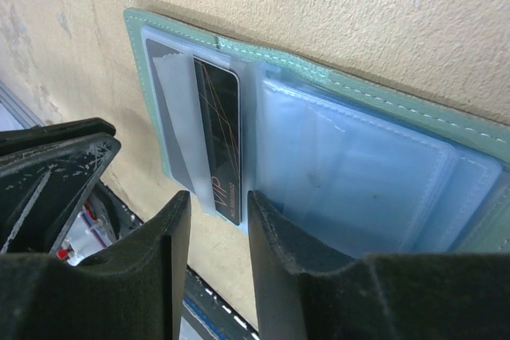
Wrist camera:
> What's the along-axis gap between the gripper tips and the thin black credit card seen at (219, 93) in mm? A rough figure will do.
Approximately 16 millimeters.
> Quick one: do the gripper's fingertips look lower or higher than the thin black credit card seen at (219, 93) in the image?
Lower.
